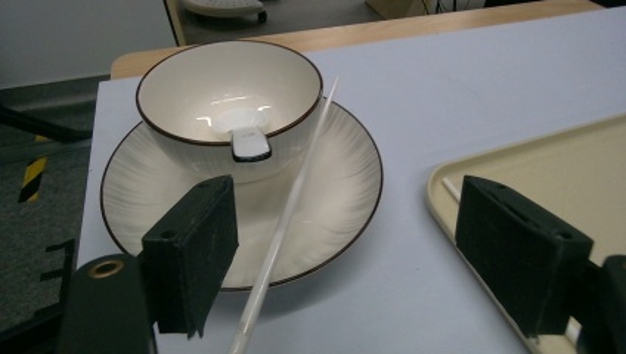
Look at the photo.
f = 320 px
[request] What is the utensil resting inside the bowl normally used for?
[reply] Scooping up soup or other food
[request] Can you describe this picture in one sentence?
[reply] Between the dark fingers of a gripper, a dark-rimmed bowl with a spoon in it sits on a matching plate with a thin pale stick across it, next to a cream tray on a white-topped table.
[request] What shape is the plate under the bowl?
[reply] Round
[request] Tell me how far into the scene the plate located at (332, 199) sits, measured from the camera.
[reply] About 22.6 cm
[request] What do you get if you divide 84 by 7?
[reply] Dividing 84 by 7 gives 12.
